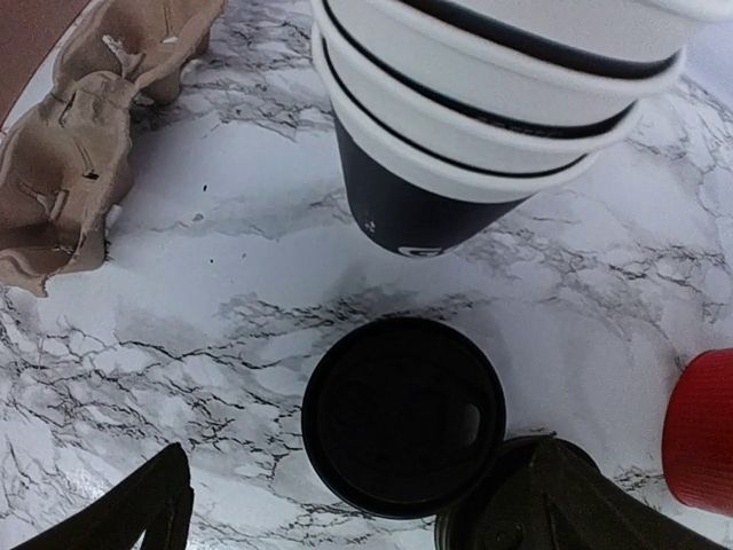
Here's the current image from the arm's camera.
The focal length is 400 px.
I want to know how far the crumpled cardboard cup carrier at column 80, row 138 is from the camera. Use inches. Use a full sentence.
Answer:
The z-distance from the camera to the crumpled cardboard cup carrier at column 80, row 138 is 7 inches.
Work out how far the spot at column 526, row 246 is from the camera's viewpoint. Use inches. Use a full sentence.
Answer:
The camera's distance to the spot at column 526, row 246 comes out to 8 inches.
From the camera, how far is the spot at column 255, row 354, in inches? Use a full sentence.
Answer:
Seen from the camera, the spot at column 255, row 354 lies at a depth of 7 inches.
Work out how far the spot at column 572, row 392 is from the camera's viewpoint. Use inches. Use a full sentence.
Answer:
The spot at column 572, row 392 lies at roughly 7 inches from the camera.
